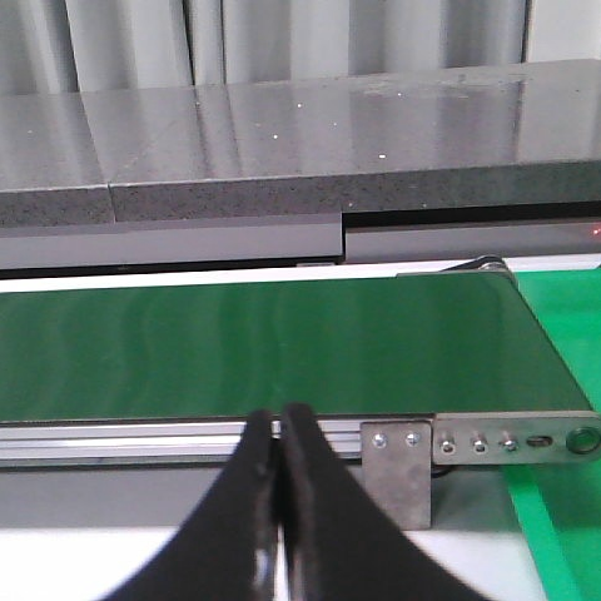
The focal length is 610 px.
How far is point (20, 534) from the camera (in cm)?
34.1
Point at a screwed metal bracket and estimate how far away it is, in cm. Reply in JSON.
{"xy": [396, 447], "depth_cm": 29.9}
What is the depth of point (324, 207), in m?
0.584
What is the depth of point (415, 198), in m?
0.574
